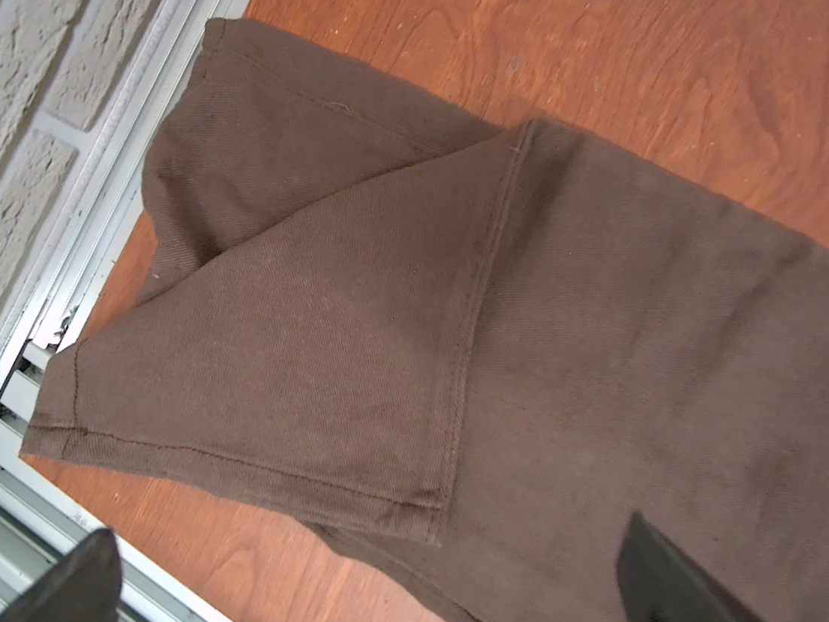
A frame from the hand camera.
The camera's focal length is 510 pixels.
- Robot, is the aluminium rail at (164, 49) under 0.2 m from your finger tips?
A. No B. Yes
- A
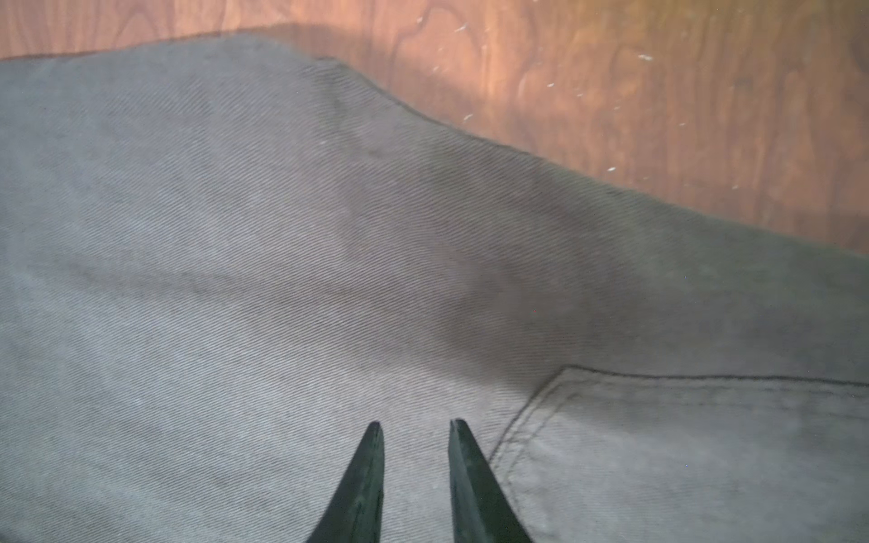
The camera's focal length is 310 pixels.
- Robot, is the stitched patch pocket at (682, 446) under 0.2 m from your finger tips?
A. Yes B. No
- A
